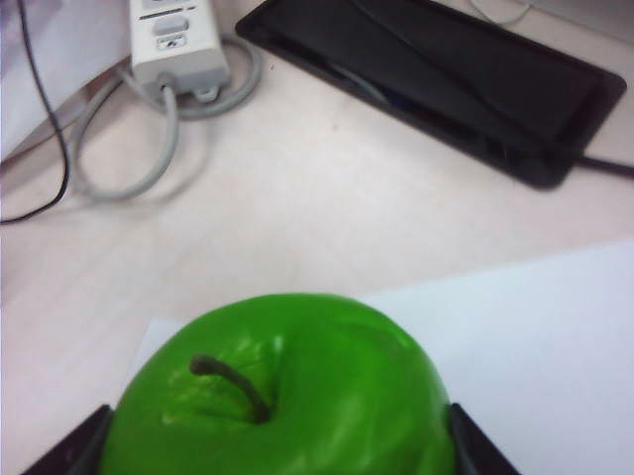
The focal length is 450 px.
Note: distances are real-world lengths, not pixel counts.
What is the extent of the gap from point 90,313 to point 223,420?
0.202 metres

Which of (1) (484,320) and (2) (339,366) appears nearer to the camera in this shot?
(2) (339,366)

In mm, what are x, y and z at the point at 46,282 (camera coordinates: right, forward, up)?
(-161, 264, -27)

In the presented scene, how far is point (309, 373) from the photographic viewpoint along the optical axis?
0.291 ft

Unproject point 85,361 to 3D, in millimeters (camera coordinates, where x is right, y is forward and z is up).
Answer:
(-126, 241, -67)

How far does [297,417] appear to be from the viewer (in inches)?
3.19

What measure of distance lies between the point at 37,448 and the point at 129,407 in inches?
7.14

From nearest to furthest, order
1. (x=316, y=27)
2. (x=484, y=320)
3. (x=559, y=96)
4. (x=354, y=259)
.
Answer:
(x=484, y=320) < (x=354, y=259) < (x=559, y=96) < (x=316, y=27)

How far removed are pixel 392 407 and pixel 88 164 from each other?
28.7 centimetres

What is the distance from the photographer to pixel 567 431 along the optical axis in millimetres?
206

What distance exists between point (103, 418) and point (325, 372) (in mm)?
45

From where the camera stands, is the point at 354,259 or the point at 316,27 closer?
the point at 354,259

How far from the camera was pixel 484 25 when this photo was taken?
32.8cm

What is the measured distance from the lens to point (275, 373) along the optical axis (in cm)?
9.5

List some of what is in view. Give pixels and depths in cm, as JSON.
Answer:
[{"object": "white power strip", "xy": [176, 38], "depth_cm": 28.6}, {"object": "apple", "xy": [275, 393], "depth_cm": 9.2}]

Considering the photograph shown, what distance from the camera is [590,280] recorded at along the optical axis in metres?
0.237

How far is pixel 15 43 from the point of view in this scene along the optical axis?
309mm

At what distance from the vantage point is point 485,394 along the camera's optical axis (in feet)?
0.709
